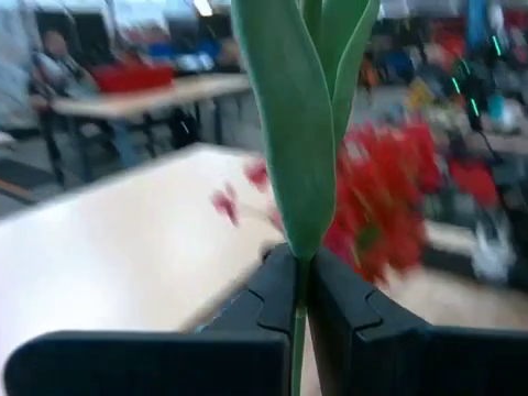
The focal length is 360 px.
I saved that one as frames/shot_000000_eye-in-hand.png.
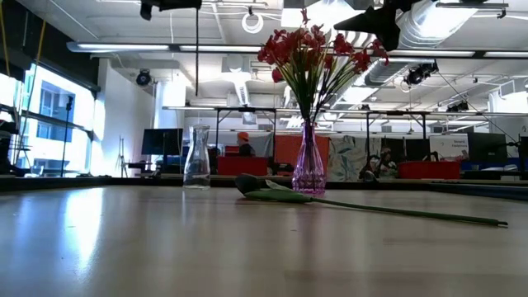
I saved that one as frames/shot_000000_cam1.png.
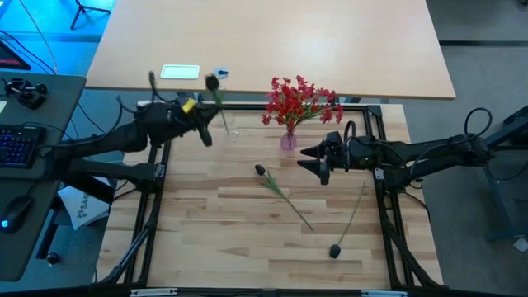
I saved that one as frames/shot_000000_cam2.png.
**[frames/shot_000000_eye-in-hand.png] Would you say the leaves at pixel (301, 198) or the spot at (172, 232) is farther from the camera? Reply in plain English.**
Comparing the spot at (172, 232) and the leaves at pixel (301, 198), the more distant object is the spot at (172, 232).

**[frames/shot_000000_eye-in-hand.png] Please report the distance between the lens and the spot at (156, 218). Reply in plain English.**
The spot at (156, 218) appears at a camera distance of 961mm.

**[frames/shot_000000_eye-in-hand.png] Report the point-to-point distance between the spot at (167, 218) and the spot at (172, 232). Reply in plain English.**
The segment joining the spot at (167, 218) and the spot at (172, 232) has a length of 84mm.

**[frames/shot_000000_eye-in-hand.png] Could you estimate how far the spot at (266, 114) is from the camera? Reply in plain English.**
Looking through the camera, the spot at (266, 114) is about 90mm away.

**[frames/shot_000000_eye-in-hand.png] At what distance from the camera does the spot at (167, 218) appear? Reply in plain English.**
The camera sees the spot at (167, 218) at a depth of 958mm.

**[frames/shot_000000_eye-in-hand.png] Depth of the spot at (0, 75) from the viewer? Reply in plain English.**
The distance between the lens and the spot at (0, 75) is 3936mm.

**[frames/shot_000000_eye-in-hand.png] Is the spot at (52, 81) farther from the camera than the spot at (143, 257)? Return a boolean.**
True

